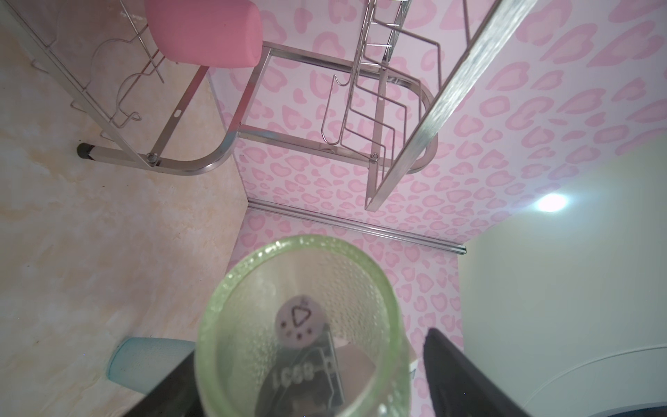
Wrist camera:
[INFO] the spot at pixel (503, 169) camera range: 634mm
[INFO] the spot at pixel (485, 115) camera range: 508mm
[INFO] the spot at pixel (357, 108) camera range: 538mm
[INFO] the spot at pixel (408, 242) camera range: 1023mm
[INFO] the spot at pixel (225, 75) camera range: 507mm
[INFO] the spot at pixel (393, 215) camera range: 916mm
